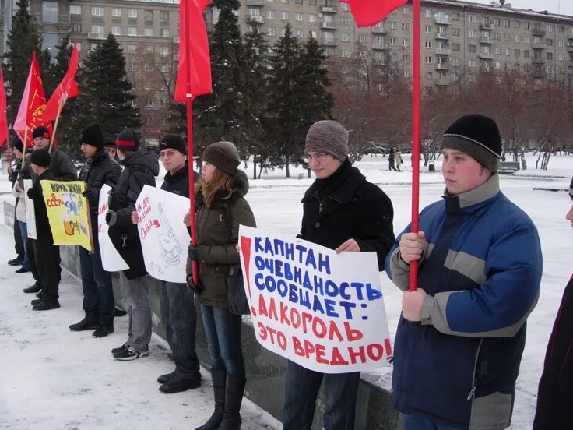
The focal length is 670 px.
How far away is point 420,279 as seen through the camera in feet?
8.87

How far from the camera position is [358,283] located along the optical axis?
10.9ft

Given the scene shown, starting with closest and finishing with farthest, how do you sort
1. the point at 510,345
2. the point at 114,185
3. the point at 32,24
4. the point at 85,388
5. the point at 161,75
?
1. the point at 510,345
2. the point at 85,388
3. the point at 114,185
4. the point at 32,24
5. the point at 161,75

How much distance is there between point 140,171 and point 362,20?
11.4ft

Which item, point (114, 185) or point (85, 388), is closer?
point (85, 388)

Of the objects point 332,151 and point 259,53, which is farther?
point 259,53

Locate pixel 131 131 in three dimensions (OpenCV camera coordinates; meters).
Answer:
(-1.44, -0.78, 6.22)

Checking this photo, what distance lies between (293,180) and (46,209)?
2737 cm

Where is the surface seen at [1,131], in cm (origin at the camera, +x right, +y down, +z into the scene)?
(-609, -179, 1434)

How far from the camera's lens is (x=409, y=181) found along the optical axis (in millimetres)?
33038

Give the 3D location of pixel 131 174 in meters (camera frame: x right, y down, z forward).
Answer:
(-1.38, -0.36, 5.97)

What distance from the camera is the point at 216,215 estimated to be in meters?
4.32

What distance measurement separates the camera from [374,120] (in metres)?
46.8

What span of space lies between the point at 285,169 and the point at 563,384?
1683 inches

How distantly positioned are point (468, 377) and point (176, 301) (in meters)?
3.14

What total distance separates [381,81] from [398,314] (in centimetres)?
6442

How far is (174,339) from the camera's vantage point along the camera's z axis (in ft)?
17.0

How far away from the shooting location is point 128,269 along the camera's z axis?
19.2ft

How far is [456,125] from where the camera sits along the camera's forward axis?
2639mm

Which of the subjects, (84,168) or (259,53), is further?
(259,53)

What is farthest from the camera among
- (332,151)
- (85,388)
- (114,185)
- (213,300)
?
(114,185)

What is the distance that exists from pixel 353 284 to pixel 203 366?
2.71 m

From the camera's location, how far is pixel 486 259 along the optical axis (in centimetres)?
249
